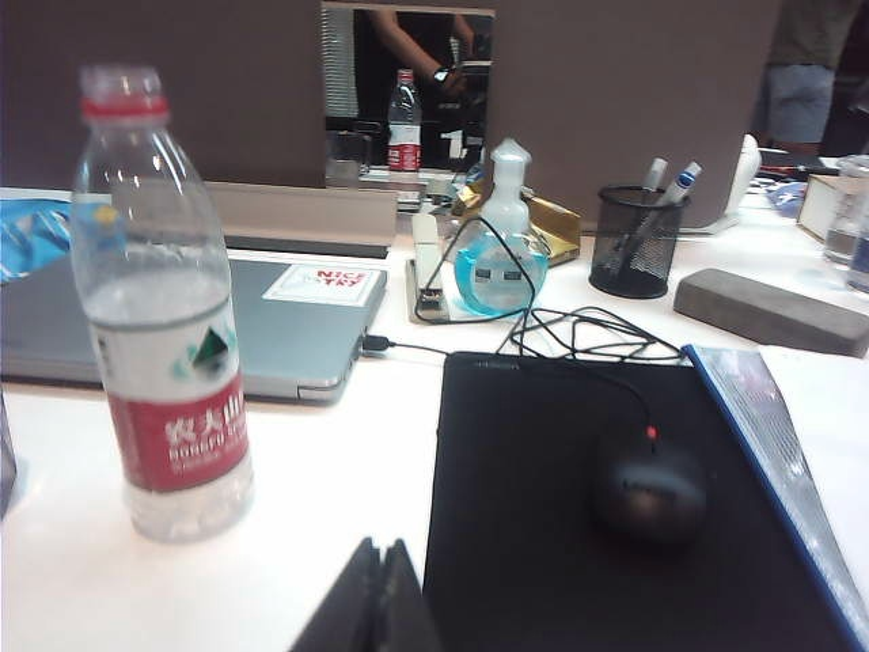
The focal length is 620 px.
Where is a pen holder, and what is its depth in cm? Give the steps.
Pixel: (638, 230)
Edge pixels: (625, 297), (645, 190)
Size in pixels = √((645 - 625)² + (297 - 190)²) = 109 px
Physical size ≈ 11.9 cm
Distance from the camera = focal length × physical size / size in pixels = 620 × 11.9 / 109 = 67.7 cm
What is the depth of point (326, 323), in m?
0.513
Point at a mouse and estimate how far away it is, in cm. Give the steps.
Pixel: (649, 482)
Edge pixels: (592, 486), (705, 486)
Size in pixels = 705 - 592 = 113 px
Physical size ≈ 5.9 cm
Distance from the camera = focal length × physical size / size in pixels = 620 × 5.9 / 113 = 32.4 cm
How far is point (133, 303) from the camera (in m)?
0.260
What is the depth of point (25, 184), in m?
0.849
